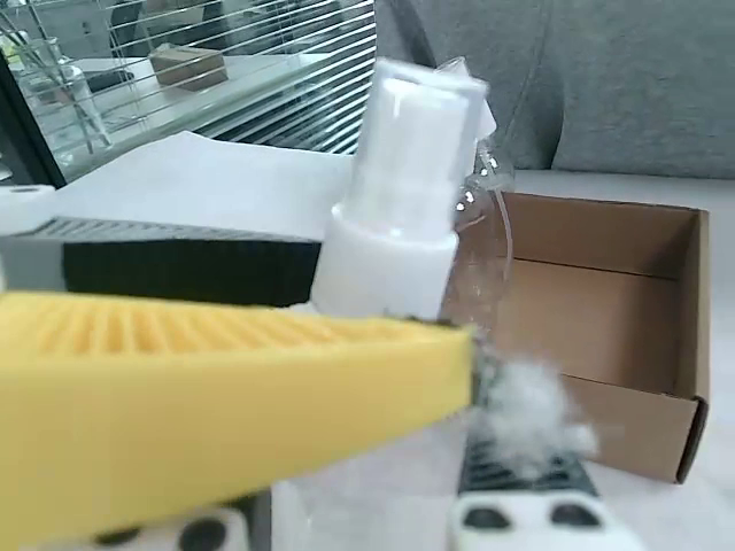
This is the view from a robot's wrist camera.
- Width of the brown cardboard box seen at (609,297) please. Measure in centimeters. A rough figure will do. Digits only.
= 11
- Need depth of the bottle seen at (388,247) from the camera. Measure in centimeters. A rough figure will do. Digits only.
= 9
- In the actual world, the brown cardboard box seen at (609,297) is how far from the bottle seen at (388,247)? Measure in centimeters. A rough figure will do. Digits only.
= 27
